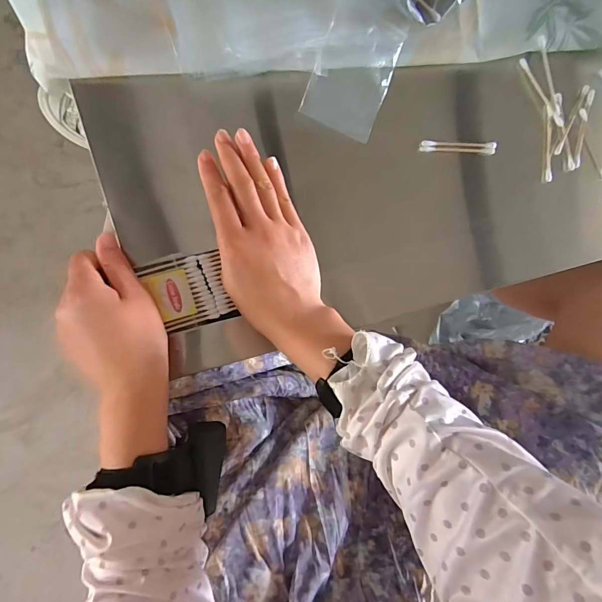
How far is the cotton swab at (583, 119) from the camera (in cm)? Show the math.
Opposite edges: (591, 87), (596, 170)
Actual size ≈ 7.9 cm
Apparent size = √((596 - 591)² + (170 - 87)²) = 83 px
Focal length ≈ 380 px
Depth = focal length · actual size / apparent size = 380 · 7.9 / 83 = 36.2 cm
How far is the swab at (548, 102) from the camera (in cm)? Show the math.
Opposite edges: (523, 58), (563, 126)
Actual size ≈ 7.4 cm
Apparent size = √((563 - 523)² + (126 - 58)²) = 79 px
Depth = focal length · actual size / apparent size = 380 · 7.4 / 79 = 35.6 cm
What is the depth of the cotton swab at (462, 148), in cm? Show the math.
Opposite edges: (418, 146), (496, 148)
Actual size ≈ 7.1 cm
Apparent size = √((496 - 418)² + (148 - 146)²) = 78 px
Depth = focal length · actual size / apparent size = 380 · 7.1 / 78 = 34.6 cm
